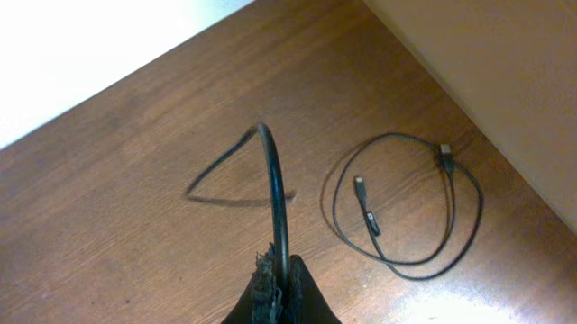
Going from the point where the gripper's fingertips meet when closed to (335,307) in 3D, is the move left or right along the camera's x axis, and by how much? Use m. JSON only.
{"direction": "right", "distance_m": 0.067}

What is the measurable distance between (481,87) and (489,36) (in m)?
0.077

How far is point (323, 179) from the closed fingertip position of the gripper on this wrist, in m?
0.347

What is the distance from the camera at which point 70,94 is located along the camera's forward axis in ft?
1.525

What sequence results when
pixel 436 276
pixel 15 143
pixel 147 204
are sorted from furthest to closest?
pixel 15 143
pixel 147 204
pixel 436 276

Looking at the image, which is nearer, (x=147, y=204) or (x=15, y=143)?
(x=147, y=204)

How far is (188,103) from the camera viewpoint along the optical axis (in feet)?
1.577

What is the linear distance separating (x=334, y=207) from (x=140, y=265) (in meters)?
0.293

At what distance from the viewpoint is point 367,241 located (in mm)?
411

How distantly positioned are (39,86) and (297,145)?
1.278ft

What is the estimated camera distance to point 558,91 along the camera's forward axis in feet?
1.015

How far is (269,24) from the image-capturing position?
513 millimetres

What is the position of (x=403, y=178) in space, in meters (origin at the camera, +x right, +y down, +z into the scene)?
(0.173, 0.026, 0.431)

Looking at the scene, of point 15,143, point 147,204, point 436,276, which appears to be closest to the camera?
point 436,276

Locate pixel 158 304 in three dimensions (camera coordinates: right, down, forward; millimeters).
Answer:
(-177, 200, 404)

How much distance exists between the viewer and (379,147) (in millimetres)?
445

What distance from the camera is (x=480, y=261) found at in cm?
39.6

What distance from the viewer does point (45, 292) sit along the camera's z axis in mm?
416

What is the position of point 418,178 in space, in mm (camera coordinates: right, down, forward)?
(196, 26, 430)

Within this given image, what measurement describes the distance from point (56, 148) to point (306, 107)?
413 mm

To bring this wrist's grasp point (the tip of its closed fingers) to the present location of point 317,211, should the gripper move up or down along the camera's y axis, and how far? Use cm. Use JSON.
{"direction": "down", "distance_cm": 3.8}

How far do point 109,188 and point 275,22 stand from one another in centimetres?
38.8

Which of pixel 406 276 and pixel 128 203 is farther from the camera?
pixel 128 203

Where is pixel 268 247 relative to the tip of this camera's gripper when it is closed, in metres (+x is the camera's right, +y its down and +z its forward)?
(-0.025, 0.087, 0.321)

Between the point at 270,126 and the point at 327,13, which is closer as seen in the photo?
the point at 270,126

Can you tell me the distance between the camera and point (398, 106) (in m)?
0.461

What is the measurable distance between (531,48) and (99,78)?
1.928 ft
